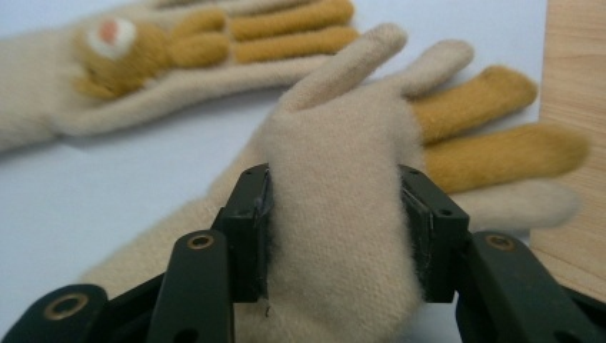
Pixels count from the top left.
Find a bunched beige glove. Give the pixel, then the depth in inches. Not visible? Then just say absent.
(336, 215), 3 inches

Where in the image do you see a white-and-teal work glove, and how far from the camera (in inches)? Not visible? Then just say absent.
absent

